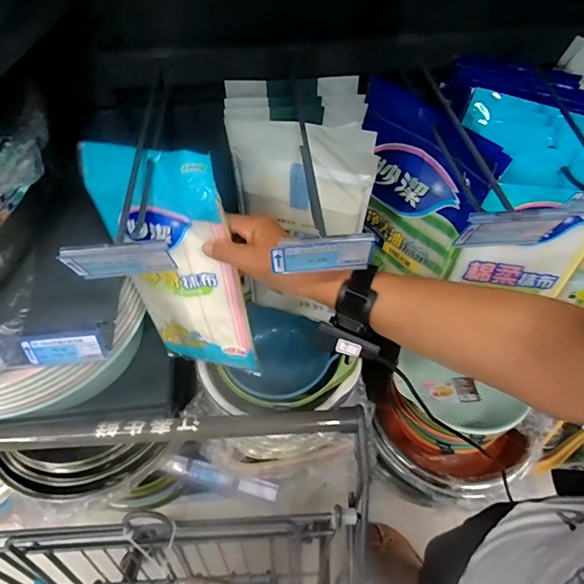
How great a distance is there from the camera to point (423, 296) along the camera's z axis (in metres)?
0.40

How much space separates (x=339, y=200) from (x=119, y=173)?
0.25m

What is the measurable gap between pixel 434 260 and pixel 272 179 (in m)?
0.24

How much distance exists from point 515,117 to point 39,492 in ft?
3.13

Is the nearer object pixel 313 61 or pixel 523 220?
pixel 523 220

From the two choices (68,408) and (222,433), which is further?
(68,408)

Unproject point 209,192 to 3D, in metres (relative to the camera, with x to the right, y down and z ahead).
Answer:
(-0.086, -0.103, 0.431)

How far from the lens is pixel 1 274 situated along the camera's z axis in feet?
1.55

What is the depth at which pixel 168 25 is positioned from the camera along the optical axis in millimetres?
599

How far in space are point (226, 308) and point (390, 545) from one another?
1.09 meters

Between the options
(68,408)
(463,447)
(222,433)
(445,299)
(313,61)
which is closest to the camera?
(445,299)

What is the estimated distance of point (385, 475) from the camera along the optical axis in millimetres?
1023

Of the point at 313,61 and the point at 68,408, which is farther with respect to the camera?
the point at 68,408

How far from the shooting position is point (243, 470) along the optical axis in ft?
2.90

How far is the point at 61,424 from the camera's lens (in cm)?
62.8

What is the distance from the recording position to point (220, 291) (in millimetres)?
536

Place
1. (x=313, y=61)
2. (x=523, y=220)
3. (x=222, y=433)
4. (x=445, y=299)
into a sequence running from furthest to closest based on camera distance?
(x=313, y=61)
(x=222, y=433)
(x=445, y=299)
(x=523, y=220)

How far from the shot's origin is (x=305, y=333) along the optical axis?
0.88m

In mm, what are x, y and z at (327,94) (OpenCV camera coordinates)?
(46, -250, 529)

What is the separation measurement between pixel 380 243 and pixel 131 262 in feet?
1.27

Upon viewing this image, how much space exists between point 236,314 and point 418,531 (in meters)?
0.96

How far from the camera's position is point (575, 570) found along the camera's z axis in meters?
0.26

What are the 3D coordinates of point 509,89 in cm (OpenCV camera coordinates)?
(27.8, -25.9, 53.4)
